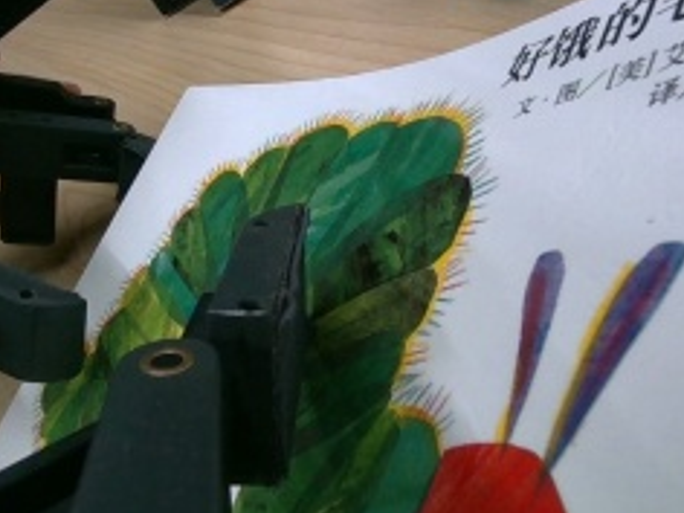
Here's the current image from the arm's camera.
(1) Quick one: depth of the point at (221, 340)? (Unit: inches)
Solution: approx. 2.8 in
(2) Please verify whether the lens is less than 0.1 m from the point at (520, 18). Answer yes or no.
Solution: no
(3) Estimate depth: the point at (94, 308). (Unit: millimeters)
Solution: approx. 188 mm
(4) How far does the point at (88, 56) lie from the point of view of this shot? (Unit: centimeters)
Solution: approx. 37.9 cm
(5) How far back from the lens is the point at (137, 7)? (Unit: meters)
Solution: approx. 0.394 m
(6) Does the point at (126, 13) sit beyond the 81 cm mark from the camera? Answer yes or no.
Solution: no
